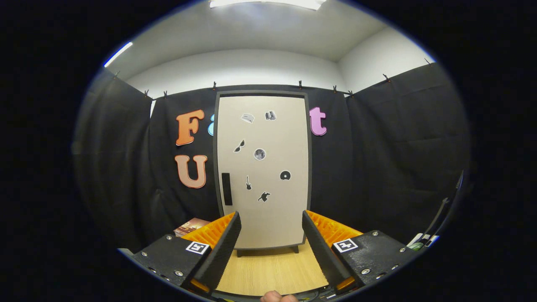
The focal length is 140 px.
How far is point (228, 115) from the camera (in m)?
0.355
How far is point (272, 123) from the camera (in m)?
0.377
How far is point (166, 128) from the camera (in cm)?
74.8
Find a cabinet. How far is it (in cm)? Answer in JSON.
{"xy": [263, 167], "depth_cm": 37.6}
